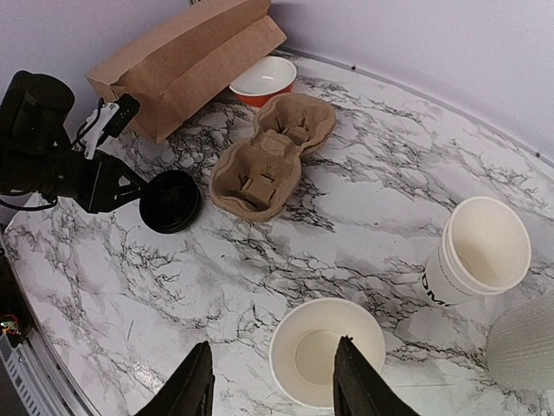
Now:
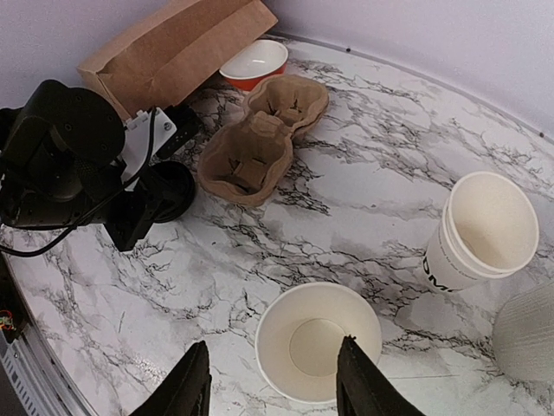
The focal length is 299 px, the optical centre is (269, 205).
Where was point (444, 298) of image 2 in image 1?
[441, 312]
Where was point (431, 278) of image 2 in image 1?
[429, 293]
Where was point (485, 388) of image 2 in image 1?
[478, 397]
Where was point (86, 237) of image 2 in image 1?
[94, 246]
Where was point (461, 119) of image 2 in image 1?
[461, 140]
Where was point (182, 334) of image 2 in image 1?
[191, 343]
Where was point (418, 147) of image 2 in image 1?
[419, 167]
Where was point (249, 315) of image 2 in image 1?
[257, 326]
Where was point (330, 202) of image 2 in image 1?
[335, 219]
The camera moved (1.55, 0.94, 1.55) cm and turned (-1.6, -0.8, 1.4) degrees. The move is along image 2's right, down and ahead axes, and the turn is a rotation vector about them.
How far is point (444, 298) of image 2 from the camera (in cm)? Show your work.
Match in image 1: (441, 312)
Lens distortion: too large to triangulate
Depth ≈ 28.0 cm
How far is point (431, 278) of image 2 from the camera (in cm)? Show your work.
Match in image 1: (429, 293)
Lens distortion: too large to triangulate
Depth ≈ 27.3 cm
